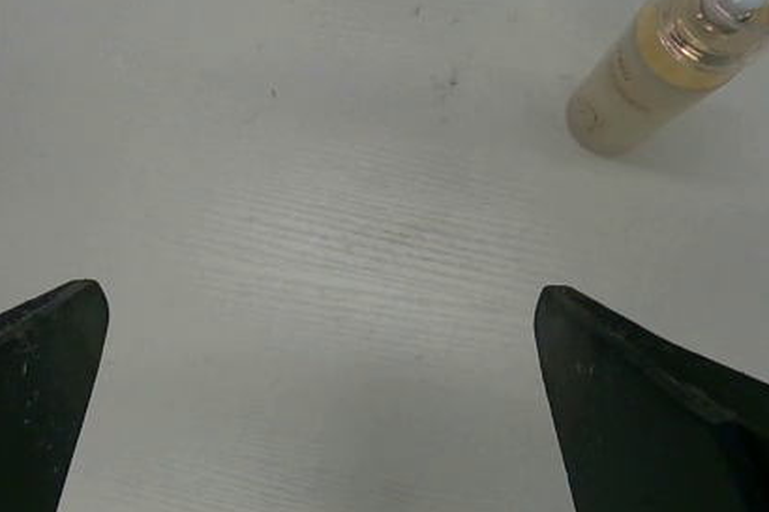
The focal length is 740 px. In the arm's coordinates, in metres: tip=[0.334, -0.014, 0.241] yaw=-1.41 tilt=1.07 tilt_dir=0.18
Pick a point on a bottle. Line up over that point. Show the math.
Bottle: pixel (674, 55)
Going straight down, the gripper lands at: (351, 332)
Offset right in the image ~ 0.117 m
Offset up in the image ~ 0.092 m
Image right, in the arm's axes = (cos(yaw), sin(yaw)) = (cos(-1.41), sin(-1.41)) = (0.160, -0.987)
Image up, in the arm's axes = (-sin(yaw), cos(yaw)) = (0.987, 0.160)
Move = offset right * image right + offset up * image up = 0.117 * (0.160, -0.987) + 0.092 * (0.987, 0.160) = (0.110, -0.101) m
Target = tip + move = (0.334, -0.014) + (0.110, -0.101) = (0.444, -0.115) m
Distance to move = sqrt(0.110**2 + (-0.101)**2) = 0.149 m
Lined up before the move (within 0.02 m)? 0.149 >= 0.02, so no
